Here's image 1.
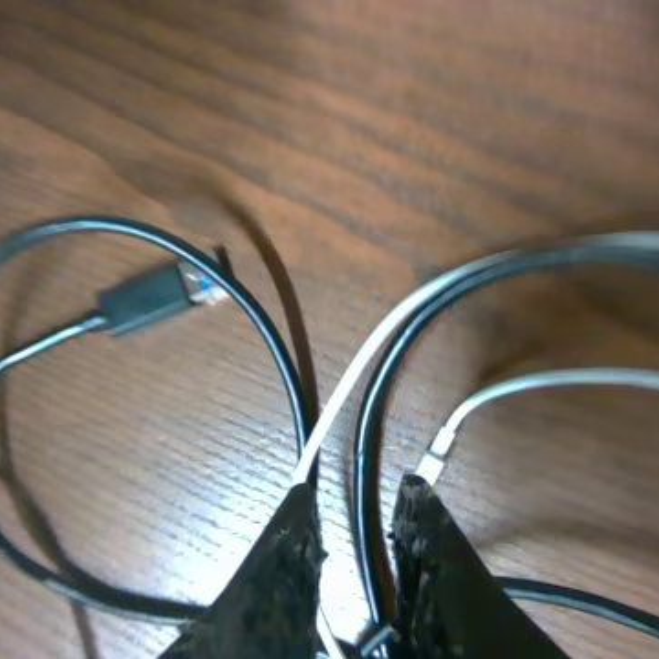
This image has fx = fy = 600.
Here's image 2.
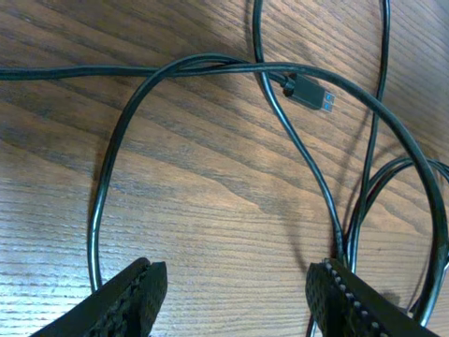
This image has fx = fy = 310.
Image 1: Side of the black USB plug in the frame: left.
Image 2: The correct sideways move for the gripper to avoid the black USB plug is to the left.
